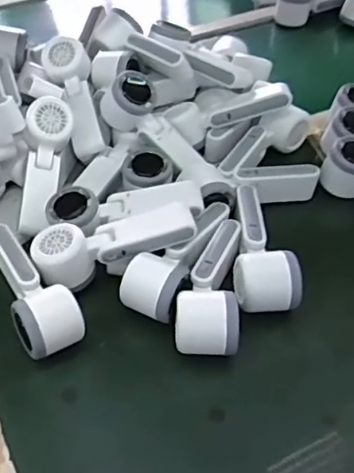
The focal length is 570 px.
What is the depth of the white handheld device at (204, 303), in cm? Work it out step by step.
Edges: (222, 221), (221, 355)
Real size ≈ 13.4 cm
Size in pixels = √((222 − 221)² + (355 − 221)²) = 134 px
Depth = focal length × real size / size in pixels = 570 × 13.4 / 134 = 57.0 cm
